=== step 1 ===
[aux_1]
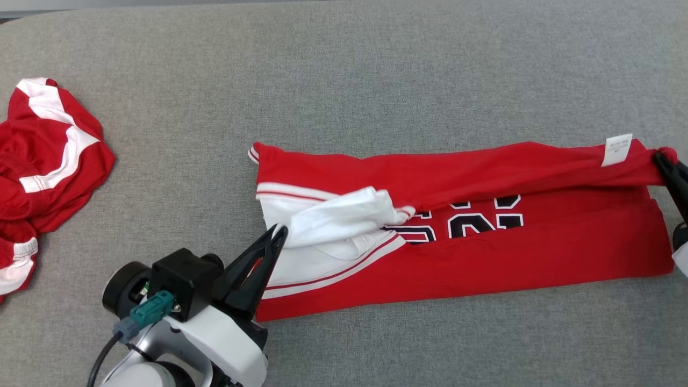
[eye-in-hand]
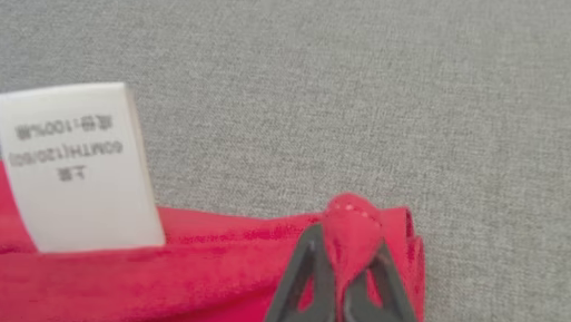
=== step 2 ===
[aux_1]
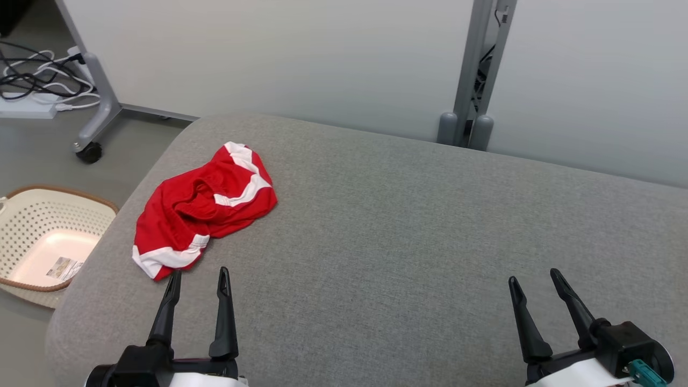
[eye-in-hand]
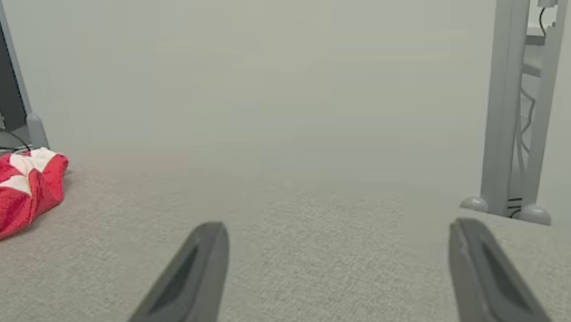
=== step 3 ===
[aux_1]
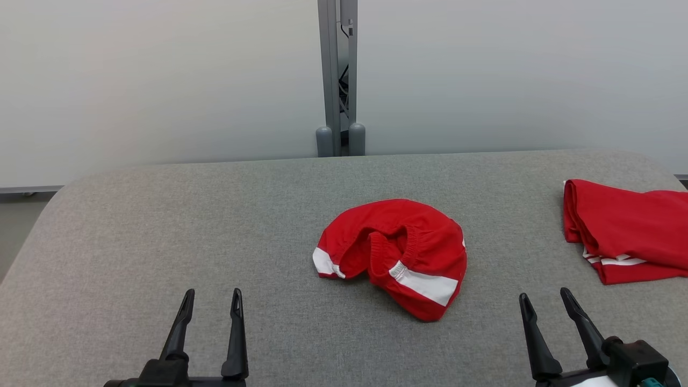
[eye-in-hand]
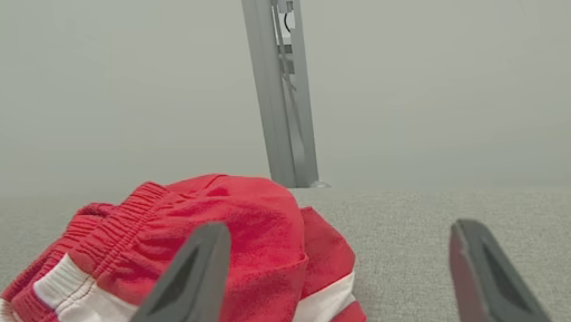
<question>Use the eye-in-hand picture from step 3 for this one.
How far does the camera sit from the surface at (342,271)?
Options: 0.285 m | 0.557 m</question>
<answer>0.285 m</answer>
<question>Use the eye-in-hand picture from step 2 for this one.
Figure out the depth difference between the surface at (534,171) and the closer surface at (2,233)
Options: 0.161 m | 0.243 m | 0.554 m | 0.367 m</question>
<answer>0.243 m</answer>
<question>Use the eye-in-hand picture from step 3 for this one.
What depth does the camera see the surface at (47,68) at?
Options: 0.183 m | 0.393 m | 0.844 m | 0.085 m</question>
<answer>0.844 m</answer>
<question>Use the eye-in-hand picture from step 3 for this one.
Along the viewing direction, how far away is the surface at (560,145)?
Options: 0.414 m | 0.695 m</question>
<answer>0.695 m</answer>
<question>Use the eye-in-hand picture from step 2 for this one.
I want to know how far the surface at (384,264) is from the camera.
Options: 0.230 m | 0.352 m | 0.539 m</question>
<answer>0.352 m</answer>
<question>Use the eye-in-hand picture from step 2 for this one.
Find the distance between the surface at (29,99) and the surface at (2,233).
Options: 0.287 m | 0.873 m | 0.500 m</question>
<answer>0.873 m</answer>
